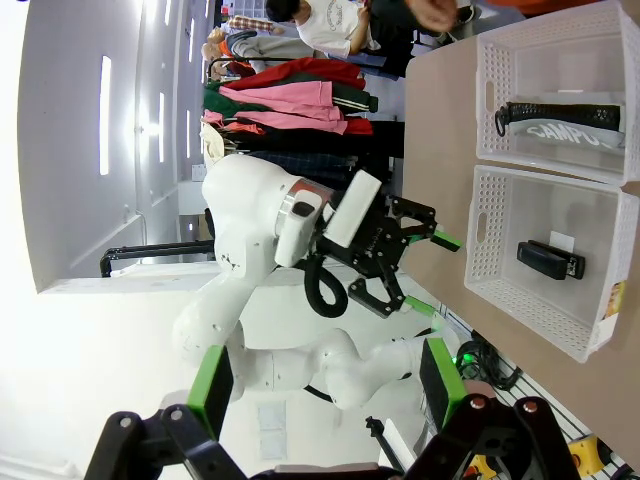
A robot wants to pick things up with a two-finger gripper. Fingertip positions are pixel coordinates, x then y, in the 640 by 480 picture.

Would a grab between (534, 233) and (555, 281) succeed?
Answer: Yes

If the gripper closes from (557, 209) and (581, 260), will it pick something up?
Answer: No

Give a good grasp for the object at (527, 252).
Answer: [[549, 280], [556, 239]]

